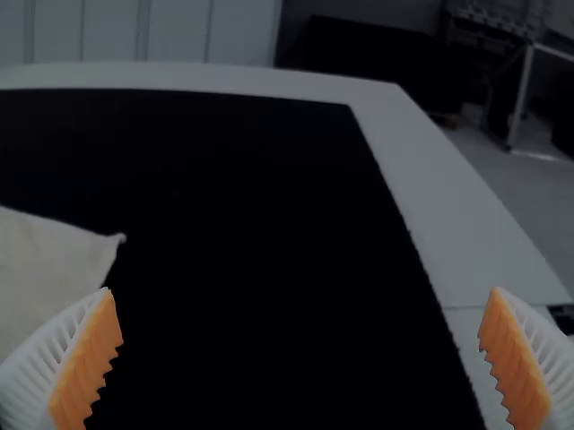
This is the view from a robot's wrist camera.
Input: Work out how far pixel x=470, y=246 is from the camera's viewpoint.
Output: 0.532 m.
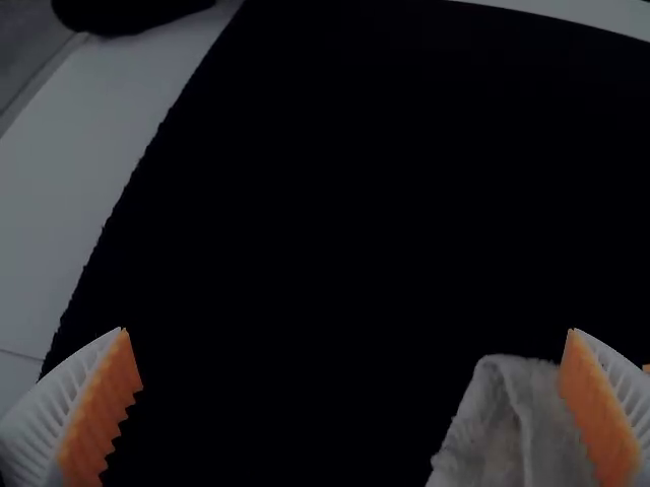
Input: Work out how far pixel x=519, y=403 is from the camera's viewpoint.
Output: 0.200 m.
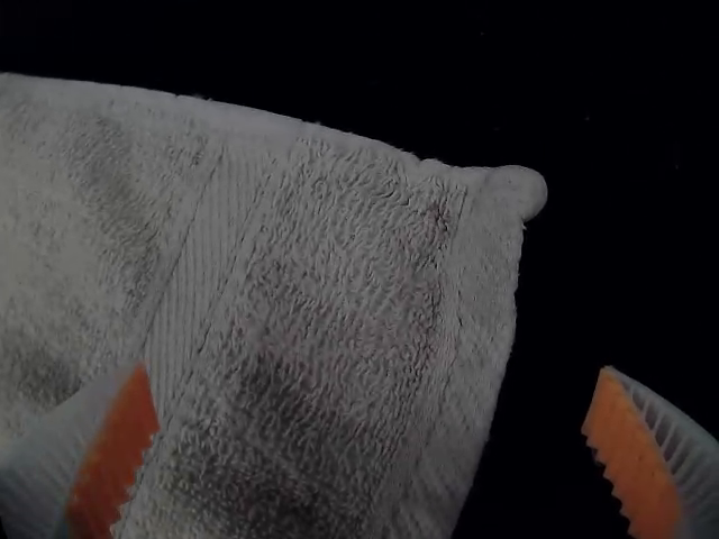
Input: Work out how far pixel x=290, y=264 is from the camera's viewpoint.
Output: 0.132 m.
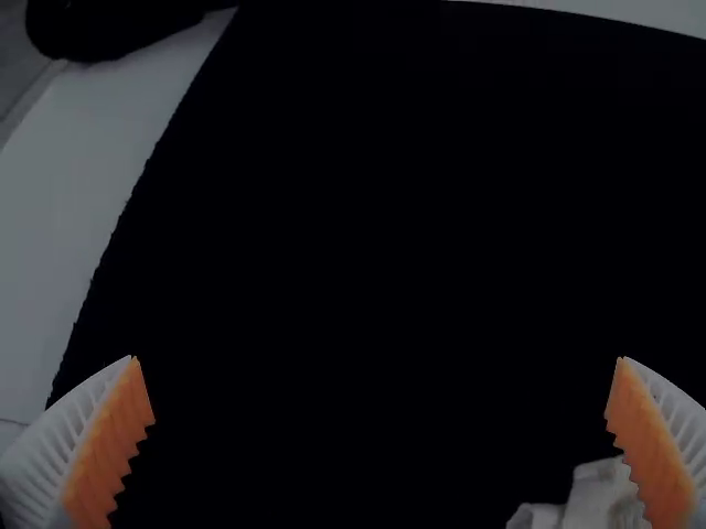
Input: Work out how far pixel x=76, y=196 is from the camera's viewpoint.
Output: 0.421 m.
